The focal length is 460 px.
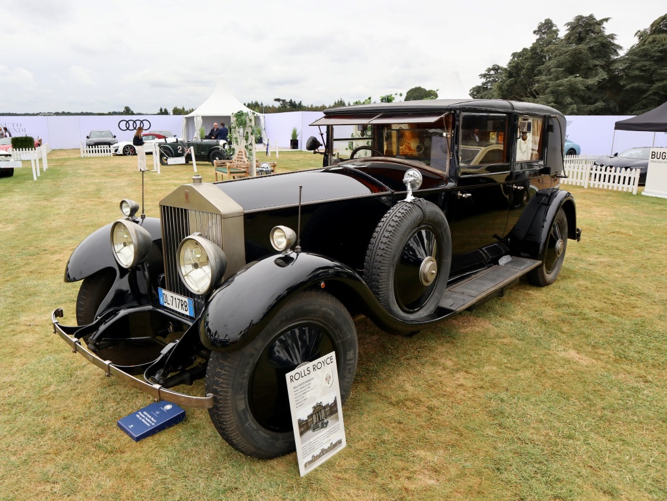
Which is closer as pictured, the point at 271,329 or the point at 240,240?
the point at 271,329

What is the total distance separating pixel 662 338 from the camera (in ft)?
13.1

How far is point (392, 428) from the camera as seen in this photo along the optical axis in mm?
2791

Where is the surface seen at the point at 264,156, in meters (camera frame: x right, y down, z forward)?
(-3.53, -4.76, 23.50)

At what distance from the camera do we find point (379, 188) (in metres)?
3.64

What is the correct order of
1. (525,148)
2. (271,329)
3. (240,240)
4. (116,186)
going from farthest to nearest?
1. (116,186)
2. (525,148)
3. (240,240)
4. (271,329)

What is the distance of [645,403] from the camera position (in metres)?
3.06

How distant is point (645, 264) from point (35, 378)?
23.1 feet

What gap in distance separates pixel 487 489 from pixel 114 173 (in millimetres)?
17098

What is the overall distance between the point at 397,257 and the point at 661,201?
1124cm

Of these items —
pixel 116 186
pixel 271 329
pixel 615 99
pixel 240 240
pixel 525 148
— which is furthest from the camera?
pixel 615 99

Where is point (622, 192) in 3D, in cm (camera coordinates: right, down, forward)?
(799, -159, 1276)

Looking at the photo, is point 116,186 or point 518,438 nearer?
point 518,438

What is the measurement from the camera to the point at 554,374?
3.42 meters

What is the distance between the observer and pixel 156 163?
54.8ft

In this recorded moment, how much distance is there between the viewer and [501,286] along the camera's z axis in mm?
4098

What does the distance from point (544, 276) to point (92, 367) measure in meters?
4.59

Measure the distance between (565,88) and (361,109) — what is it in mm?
30621

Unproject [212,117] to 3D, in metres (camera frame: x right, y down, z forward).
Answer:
(-7.47, -8.15, 28.36)

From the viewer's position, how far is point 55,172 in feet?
54.0

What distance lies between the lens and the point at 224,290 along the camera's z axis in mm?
2336

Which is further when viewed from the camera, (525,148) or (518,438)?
(525,148)

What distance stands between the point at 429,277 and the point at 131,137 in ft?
104
